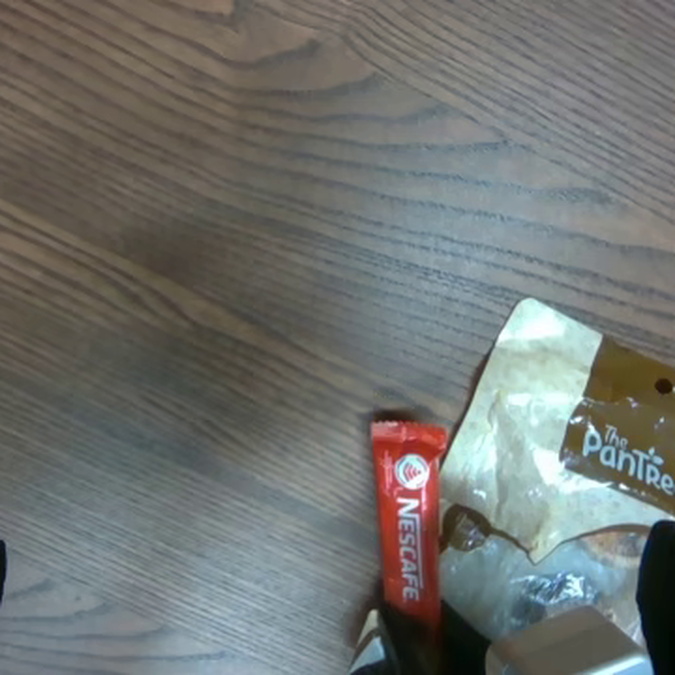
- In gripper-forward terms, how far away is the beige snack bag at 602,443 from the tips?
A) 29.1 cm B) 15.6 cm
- B)
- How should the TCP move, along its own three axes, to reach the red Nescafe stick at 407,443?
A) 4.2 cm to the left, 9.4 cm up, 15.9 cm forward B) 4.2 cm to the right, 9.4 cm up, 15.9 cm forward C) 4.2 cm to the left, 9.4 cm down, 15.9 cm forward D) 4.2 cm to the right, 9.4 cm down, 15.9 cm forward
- D)
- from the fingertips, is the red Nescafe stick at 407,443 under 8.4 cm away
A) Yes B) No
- B)
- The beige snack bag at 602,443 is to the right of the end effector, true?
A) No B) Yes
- B)
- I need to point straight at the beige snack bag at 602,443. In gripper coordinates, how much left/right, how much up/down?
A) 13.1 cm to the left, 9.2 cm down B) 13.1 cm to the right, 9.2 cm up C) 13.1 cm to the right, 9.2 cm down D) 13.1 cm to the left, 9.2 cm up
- C)
